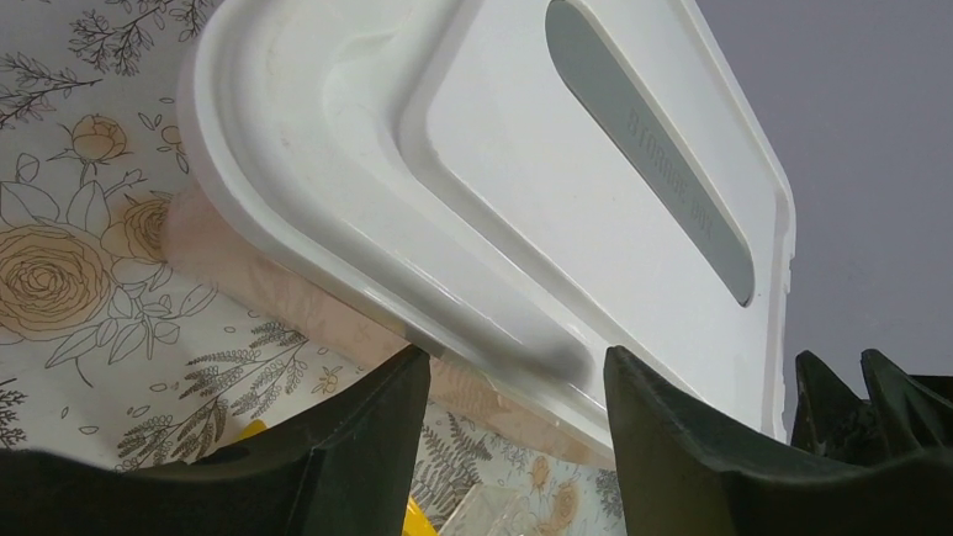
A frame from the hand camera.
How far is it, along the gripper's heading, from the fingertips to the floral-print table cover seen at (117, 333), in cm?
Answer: Estimated 3.3 cm.
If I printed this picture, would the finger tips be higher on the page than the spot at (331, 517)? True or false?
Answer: True.
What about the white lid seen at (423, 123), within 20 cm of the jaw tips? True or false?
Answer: true
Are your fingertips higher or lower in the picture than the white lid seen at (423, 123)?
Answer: The fingertips are lower in the picture.
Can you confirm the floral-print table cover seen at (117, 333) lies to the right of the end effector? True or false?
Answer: false
